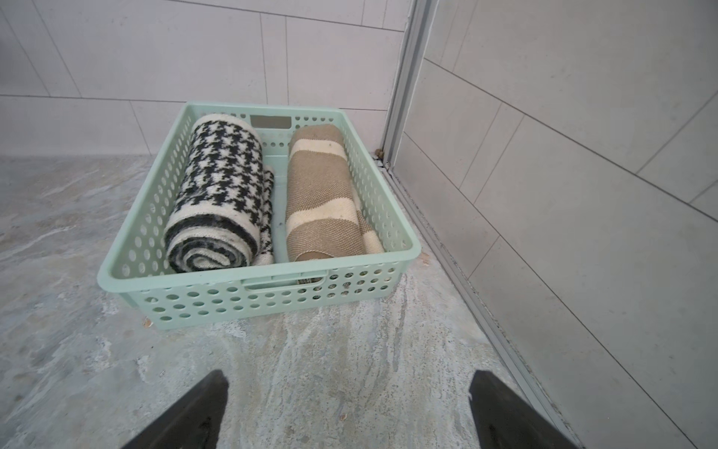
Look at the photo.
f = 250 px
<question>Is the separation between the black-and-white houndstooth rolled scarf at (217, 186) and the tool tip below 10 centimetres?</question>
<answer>No</answer>
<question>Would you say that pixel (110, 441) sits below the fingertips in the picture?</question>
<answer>Yes</answer>
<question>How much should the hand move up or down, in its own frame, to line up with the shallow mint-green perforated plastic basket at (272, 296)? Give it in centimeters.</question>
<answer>Down by 6.8 centimetres</answer>
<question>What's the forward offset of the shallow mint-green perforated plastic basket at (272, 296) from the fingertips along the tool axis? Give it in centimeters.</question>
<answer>Roughly 12.4 centimetres</answer>
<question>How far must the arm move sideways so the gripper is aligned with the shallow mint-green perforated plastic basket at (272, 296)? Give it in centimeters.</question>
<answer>Left by 7.5 centimetres</answer>
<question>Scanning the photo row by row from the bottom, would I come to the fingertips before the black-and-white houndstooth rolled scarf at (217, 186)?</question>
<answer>Yes</answer>
